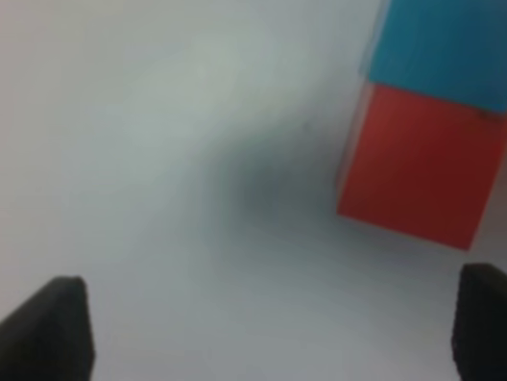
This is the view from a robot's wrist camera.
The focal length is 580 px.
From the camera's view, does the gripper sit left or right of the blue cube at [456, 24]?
left
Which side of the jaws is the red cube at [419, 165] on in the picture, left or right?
right
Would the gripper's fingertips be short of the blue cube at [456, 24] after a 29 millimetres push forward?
yes
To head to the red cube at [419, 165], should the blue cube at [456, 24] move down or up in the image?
down
